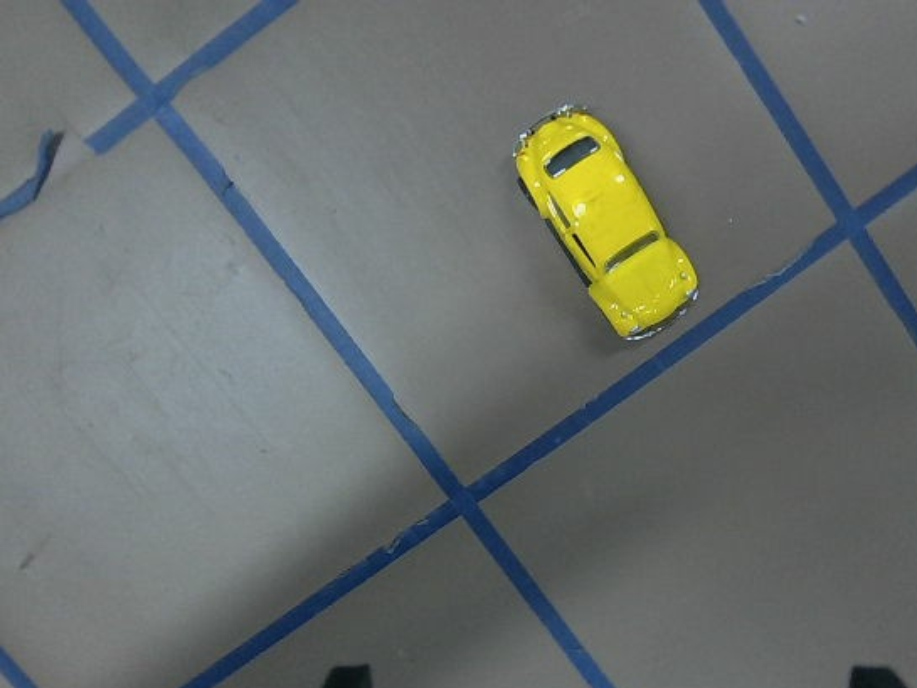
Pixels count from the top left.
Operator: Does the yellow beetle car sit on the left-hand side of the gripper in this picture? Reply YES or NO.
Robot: NO
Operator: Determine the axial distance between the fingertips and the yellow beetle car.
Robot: 0.214 metres
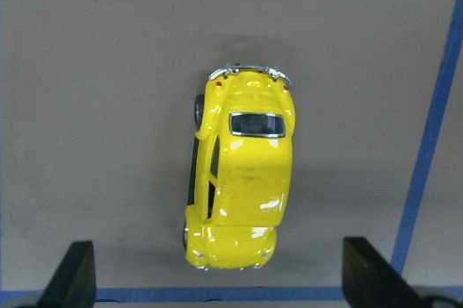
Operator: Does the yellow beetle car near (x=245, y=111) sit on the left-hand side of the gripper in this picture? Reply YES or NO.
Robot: NO
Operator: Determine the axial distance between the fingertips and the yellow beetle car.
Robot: 0.034 metres
